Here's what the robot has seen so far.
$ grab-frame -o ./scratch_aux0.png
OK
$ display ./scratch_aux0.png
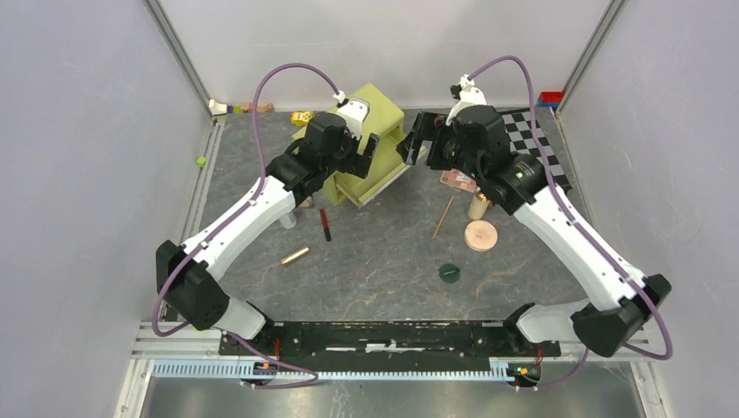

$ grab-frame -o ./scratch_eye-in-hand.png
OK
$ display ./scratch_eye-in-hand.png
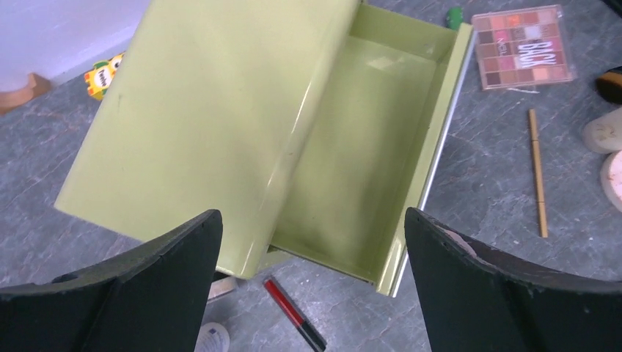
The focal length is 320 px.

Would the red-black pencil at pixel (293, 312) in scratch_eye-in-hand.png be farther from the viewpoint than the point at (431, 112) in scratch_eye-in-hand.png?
yes
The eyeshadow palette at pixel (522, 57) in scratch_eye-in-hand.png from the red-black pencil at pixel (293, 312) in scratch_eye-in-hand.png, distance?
roughly 41.3 centimetres
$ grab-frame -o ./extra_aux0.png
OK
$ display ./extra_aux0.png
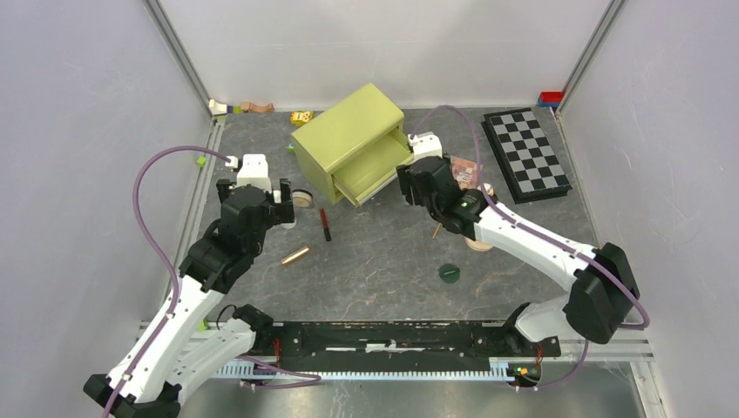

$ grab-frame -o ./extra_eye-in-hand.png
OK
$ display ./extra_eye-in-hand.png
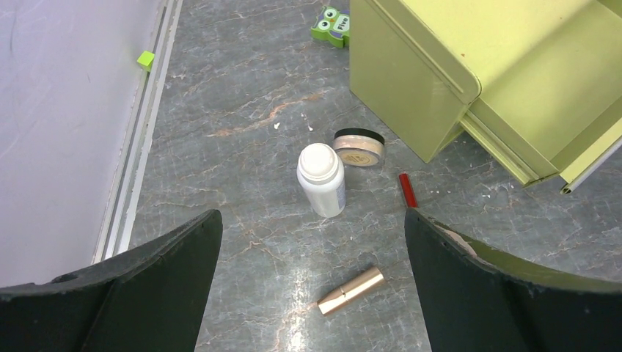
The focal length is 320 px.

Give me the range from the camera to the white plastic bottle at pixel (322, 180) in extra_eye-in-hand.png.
That's 26.6 centimetres.
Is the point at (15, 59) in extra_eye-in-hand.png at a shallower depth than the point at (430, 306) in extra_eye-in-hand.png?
no
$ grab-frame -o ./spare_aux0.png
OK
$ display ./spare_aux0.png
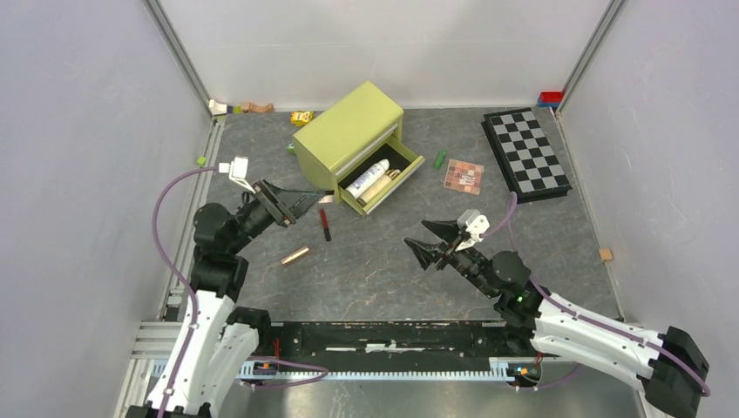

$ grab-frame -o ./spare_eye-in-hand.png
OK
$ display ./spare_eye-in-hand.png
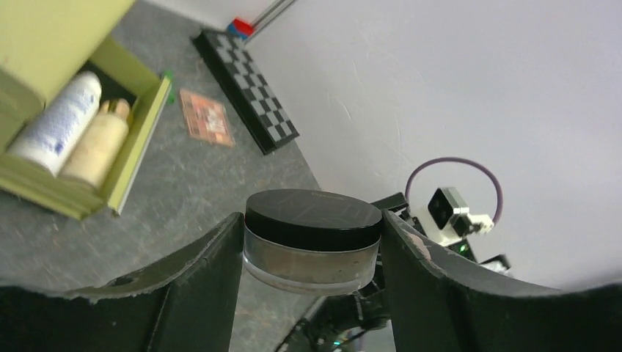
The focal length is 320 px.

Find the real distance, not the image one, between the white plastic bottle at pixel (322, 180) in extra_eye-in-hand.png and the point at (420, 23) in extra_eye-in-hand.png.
Approximately 14.5 centimetres.
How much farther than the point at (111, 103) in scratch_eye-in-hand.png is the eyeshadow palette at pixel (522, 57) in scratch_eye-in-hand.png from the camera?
My estimate is 16.5 centimetres.
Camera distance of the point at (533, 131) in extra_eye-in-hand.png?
32.6 centimetres or so.
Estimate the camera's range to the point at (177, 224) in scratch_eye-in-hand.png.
It's 21.3 centimetres away.
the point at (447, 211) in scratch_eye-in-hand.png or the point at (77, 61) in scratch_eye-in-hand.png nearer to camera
Closer: the point at (447, 211) in scratch_eye-in-hand.png
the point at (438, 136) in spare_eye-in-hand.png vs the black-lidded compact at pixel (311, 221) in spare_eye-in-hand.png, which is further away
The point at (438, 136) in spare_eye-in-hand.png, by depth.
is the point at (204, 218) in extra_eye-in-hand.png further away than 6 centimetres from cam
yes
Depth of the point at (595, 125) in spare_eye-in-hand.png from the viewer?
It's about 68.0 centimetres away.
